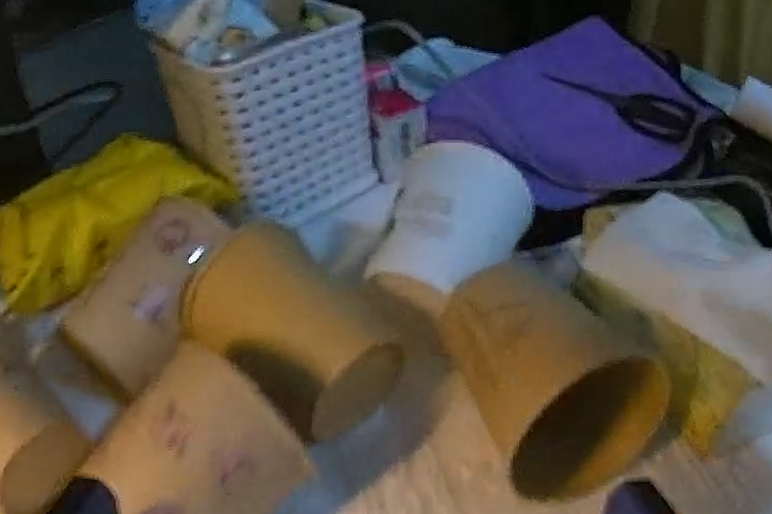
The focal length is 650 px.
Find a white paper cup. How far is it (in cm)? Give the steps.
Pixel: (465, 202)
Endpoints: (396, 205), (513, 249)
Size in the image = sqrt((513 - 396)**2 + (249 - 205)**2) = 125 px
Real size ~ 6.0 cm
Depth = focal length * real size / size in the image = 650 * 6.0 / 125 = 31.2 cm
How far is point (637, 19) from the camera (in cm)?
84.5
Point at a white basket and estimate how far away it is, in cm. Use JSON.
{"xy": [275, 121], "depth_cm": 34.6}
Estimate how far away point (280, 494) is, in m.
0.229
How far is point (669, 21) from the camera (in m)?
0.834
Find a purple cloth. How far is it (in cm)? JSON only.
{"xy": [548, 106], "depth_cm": 41.0}
